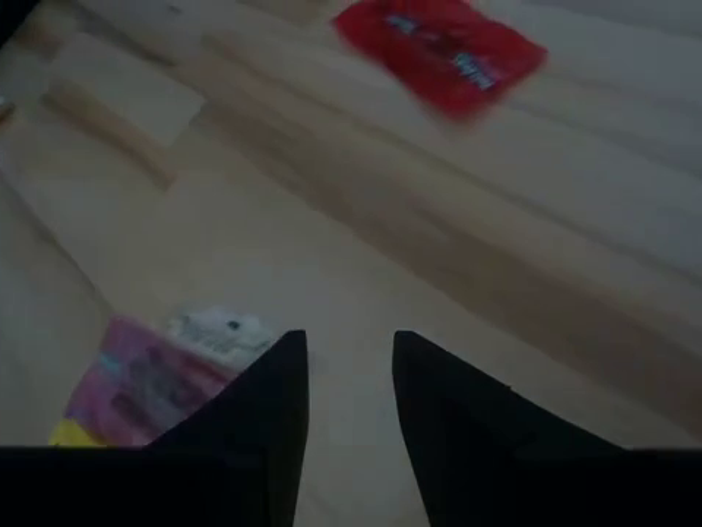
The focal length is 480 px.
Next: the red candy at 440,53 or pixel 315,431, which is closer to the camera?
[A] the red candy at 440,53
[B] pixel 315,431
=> [B]
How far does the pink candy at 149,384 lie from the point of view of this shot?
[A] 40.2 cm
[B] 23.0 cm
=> [B]
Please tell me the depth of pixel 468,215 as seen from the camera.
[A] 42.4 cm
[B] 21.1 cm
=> [B]
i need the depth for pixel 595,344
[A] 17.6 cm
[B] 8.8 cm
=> [A]
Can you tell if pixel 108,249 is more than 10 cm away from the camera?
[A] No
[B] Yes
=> [B]
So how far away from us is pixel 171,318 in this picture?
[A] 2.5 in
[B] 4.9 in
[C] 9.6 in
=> [C]
